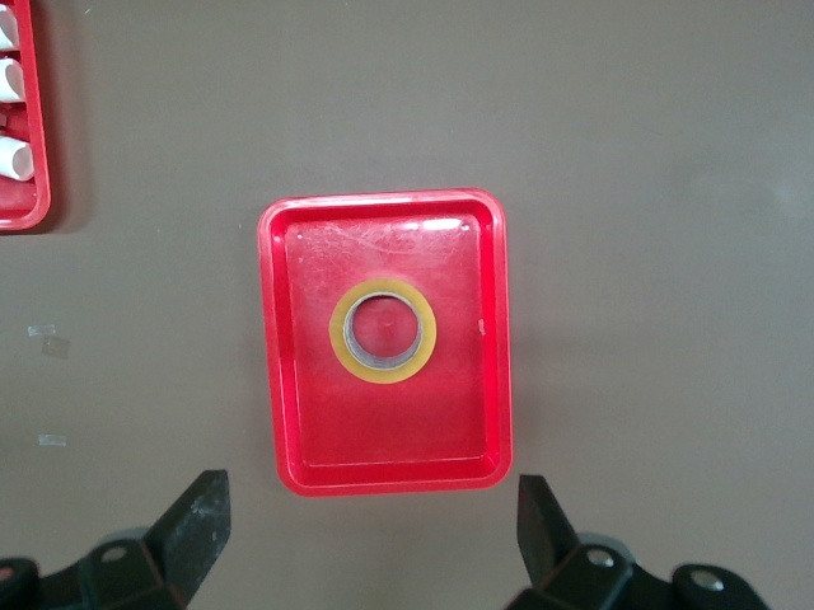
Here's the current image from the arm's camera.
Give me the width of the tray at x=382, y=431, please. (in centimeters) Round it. ~27 centimeters
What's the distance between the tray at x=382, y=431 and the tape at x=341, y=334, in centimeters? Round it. ~13 centimeters
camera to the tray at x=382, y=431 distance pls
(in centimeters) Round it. ~58 centimeters
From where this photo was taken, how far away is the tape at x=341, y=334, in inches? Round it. ~21 inches
